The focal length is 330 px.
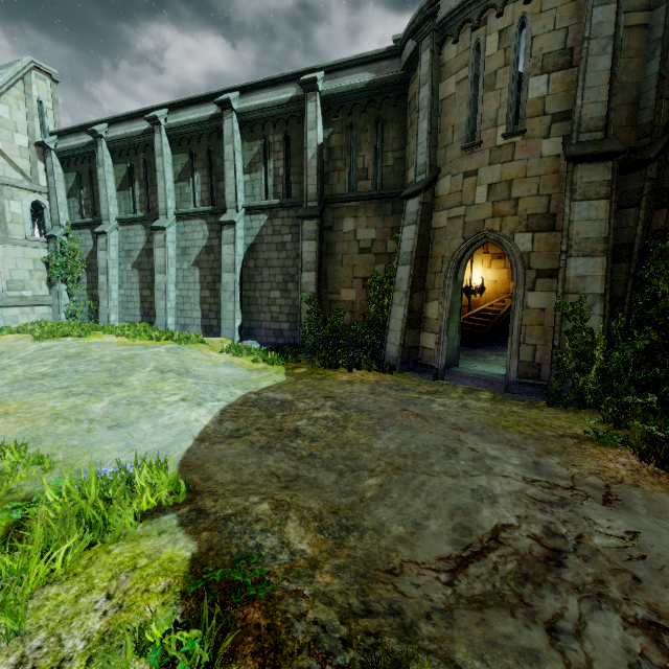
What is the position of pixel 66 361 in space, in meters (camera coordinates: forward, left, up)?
(9.28, 7.44, -0.74)

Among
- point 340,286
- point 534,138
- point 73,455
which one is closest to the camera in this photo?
point 73,455

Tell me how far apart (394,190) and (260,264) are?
5.96 meters

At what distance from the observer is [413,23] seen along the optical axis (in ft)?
32.2

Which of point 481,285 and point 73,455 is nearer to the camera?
point 73,455

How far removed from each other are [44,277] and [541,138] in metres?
22.5

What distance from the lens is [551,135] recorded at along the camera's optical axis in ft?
25.2

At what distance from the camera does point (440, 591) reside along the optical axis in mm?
2775

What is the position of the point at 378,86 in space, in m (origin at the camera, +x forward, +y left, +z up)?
(11.30, -1.50, 8.39)

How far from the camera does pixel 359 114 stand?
11.9 m

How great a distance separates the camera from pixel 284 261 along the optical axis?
1338cm

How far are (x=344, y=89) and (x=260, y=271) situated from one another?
7156mm

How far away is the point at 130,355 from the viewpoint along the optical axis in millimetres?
9977

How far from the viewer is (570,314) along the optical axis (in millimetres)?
7082

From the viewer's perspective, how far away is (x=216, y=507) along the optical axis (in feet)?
11.1

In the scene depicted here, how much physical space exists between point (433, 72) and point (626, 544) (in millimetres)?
11086

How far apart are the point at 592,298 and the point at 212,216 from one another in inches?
542

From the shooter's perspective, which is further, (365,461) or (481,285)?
(481,285)

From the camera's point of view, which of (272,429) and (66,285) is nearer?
(272,429)

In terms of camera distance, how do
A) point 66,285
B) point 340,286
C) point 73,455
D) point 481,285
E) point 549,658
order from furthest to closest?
point 66,285
point 481,285
point 340,286
point 73,455
point 549,658

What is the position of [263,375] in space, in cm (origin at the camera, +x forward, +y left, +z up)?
(945, 199, -117)

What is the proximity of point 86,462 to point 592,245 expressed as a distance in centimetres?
978

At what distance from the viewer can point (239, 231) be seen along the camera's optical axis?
13.8 m
